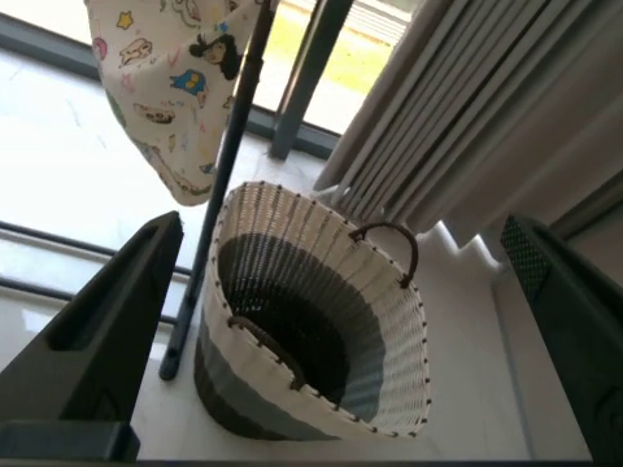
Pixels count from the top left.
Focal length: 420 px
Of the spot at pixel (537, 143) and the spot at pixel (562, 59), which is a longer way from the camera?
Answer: The spot at pixel (537, 143).
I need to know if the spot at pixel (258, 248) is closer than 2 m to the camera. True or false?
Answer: True.
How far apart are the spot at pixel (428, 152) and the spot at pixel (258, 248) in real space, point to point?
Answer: 0.70 m.
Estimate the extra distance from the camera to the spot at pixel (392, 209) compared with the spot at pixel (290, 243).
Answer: 0.56 m.
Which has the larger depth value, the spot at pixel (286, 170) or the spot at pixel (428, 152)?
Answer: The spot at pixel (286, 170).
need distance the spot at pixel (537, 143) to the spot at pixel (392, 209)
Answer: 0.52 m.
